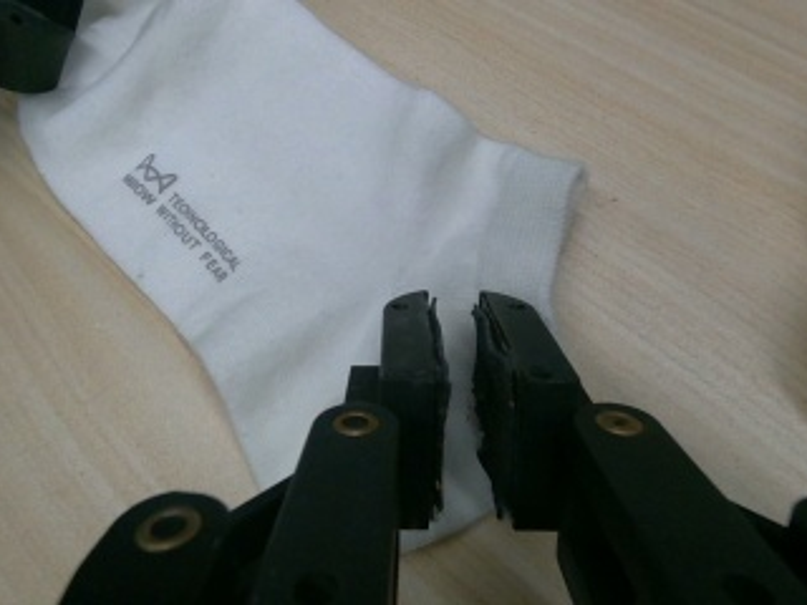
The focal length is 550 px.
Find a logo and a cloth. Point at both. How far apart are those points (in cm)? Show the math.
Logo: pixel (152, 175), depth ~ 14.4 cm
Cloth: pixel (293, 195), depth ~ 13.6 cm
Difference across the image ~ 4.0 cm
Depth difference = 14.4 - 13.6 = 0.8 cm
Straight-line distance = sqrt(difference across the image**2 + depth difference**2) = sqrt(4.0**2 + 0.8**2) = 4.1 cm
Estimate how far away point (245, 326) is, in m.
0.126
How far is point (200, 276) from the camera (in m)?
0.132
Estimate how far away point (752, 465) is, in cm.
10.2
